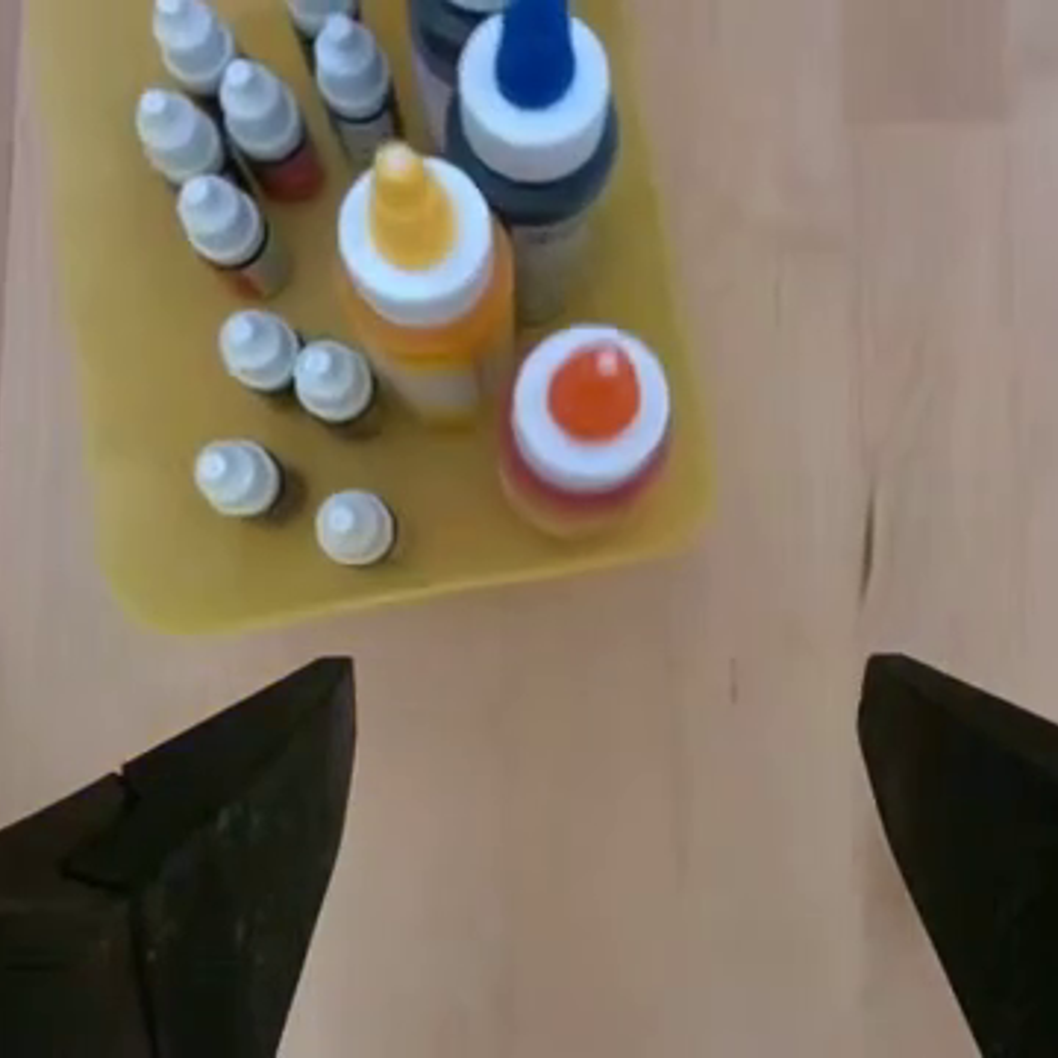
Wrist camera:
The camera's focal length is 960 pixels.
Question: Is one of the food coloring bottles wider than a width of 0.7 centimeters?
Answer: yes

Question: Right or left? Which way must the food coloring bottles be moved for it to appear horizontally centred in the photo?
Answer: right

